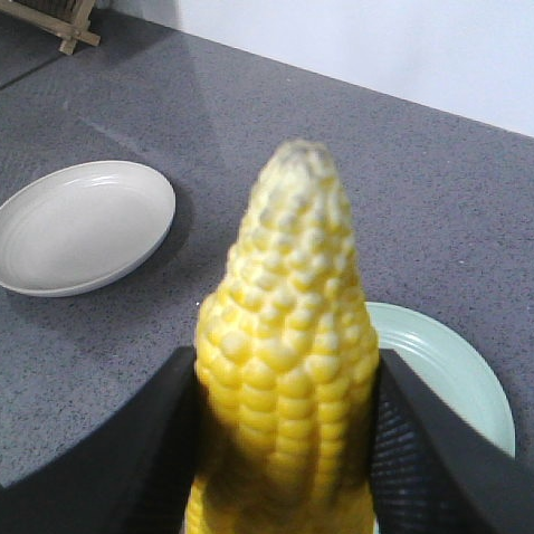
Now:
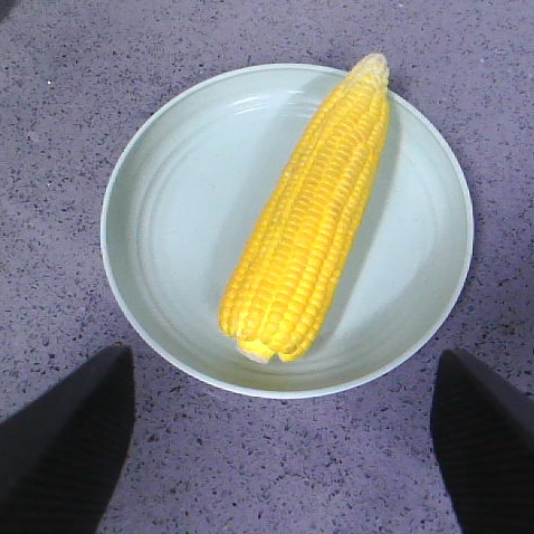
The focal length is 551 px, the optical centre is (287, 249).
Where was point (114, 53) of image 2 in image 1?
hidden
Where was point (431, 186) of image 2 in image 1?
[480, 405]
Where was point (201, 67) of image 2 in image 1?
hidden
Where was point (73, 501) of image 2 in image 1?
on the gripper
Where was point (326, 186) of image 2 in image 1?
hidden
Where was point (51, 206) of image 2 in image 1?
hidden
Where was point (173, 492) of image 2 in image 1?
out of view
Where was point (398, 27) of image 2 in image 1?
[458, 277]
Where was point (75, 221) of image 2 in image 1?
hidden
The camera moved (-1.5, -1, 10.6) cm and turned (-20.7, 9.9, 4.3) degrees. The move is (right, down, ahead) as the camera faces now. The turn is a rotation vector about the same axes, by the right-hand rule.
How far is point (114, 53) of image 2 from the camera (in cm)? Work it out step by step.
Same point in image 1: hidden, so can't triangulate
Estimated depth ≈ 37.1 cm
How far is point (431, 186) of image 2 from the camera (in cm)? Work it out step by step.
Same point in image 1: (480, 405)
Lens distortion: small
Without the rotation = (480, 405) rotated by (20.7, -9.9, -4.3) degrees = (376, 189)
Parallax in x = 376 - 431 = -55 px
Pixels from centre = 376 - 287 = 89 px
Depth = (focal length * move right - pixels from centre * move ahead) / parallax = (551 * (-1.5) - 89 * 10.6) / (-55) = (-826.5 - 943.4) / (-55) = -1769.9 / (-55) = 32.2 cm
